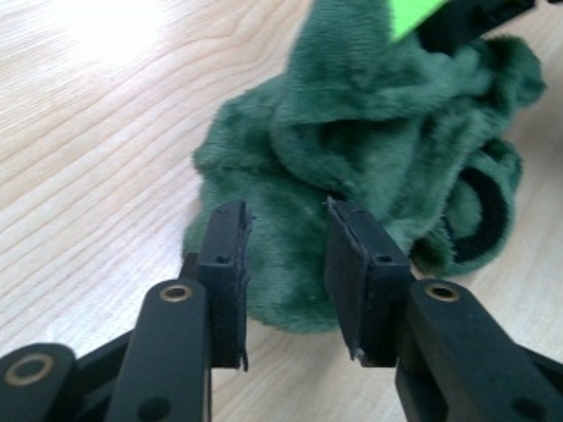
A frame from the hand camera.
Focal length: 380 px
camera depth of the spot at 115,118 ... 19.0 cm
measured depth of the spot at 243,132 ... 14.7 cm
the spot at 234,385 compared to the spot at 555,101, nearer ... The spot at 234,385
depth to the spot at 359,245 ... 8.2 cm
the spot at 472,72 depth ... 15.9 cm
